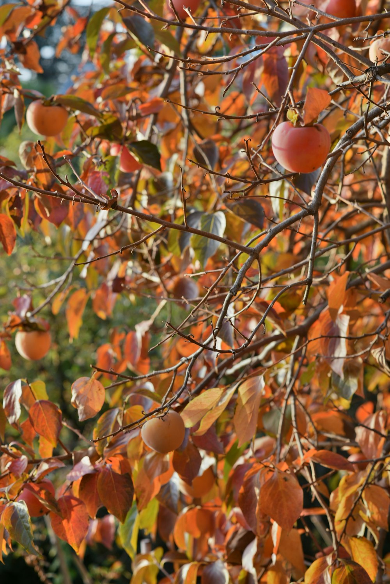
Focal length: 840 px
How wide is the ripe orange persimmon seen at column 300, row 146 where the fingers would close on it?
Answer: Approximately 6.4cm.
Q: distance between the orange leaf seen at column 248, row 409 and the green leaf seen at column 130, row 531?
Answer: Approximately 33.8cm.
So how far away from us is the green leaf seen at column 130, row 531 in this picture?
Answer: Approximately 126.4cm.
